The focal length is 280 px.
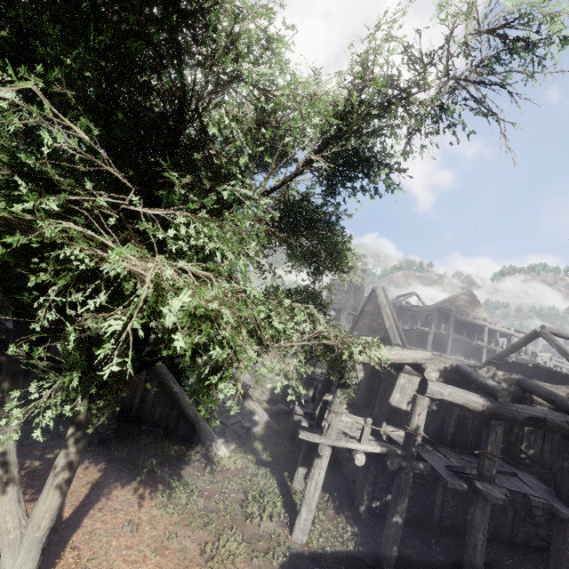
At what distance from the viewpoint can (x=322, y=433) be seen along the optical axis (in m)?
8.50

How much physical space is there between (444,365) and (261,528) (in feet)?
27.0

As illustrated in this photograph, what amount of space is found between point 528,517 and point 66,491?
13876mm

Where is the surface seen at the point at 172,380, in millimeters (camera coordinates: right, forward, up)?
(-5343, 13516, -4583)

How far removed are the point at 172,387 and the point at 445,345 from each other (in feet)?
98.3

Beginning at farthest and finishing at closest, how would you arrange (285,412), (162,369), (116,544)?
1. (285,412)
2. (162,369)
3. (116,544)

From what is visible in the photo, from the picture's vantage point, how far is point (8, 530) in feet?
15.6

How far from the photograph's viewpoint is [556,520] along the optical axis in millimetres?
8031

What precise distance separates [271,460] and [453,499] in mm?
6759

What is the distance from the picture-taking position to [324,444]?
803 cm

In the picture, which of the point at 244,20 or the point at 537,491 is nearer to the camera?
the point at 244,20

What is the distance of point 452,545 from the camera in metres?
9.01

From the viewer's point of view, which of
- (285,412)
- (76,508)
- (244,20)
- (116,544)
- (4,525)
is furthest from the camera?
(285,412)

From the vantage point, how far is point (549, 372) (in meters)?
17.9

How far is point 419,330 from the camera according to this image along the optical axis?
103 feet

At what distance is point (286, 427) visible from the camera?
16.4 metres

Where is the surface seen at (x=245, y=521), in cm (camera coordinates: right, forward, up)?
(-113, 832, -693)

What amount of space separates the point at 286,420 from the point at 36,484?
474 inches

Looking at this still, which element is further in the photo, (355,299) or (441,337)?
(355,299)

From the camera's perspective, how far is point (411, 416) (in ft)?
27.8

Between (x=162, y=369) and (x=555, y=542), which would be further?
(x=162, y=369)

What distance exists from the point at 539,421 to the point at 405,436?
3.93 m

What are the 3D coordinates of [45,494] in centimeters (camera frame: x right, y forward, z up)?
(-415, 495, -365)
